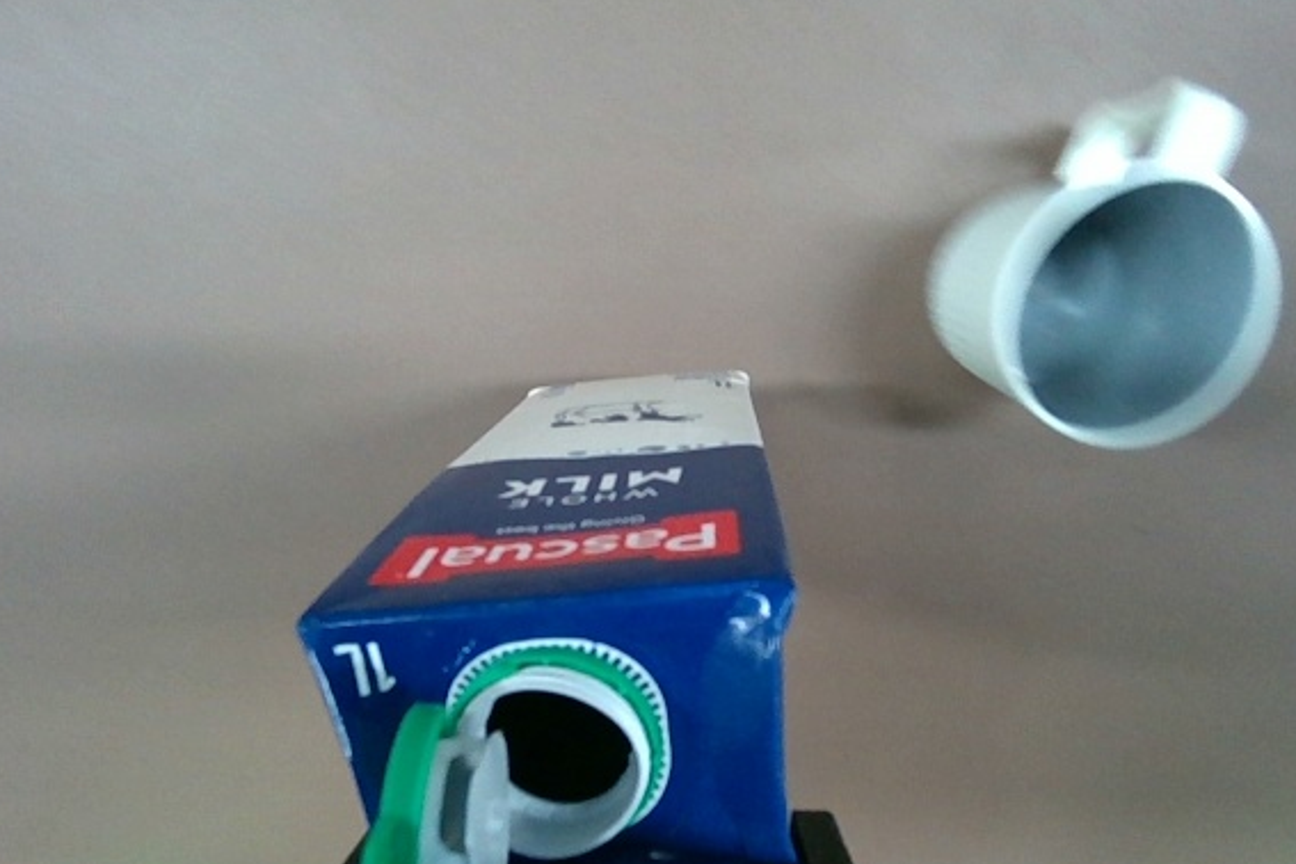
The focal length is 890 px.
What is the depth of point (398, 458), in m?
0.390
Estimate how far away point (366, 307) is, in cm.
36.8
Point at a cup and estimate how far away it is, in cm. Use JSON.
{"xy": [1112, 293], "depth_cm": 34.4}
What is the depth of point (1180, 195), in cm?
27.0
